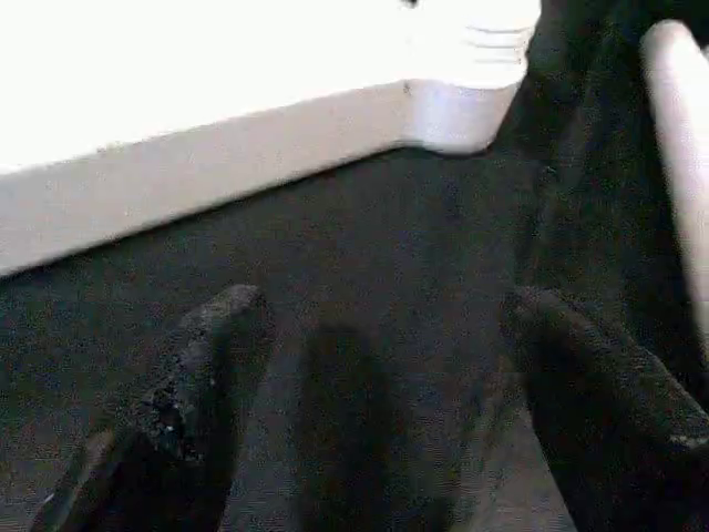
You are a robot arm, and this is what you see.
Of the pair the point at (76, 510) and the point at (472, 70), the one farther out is the point at (472, 70).
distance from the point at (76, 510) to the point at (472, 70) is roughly 0.186 meters
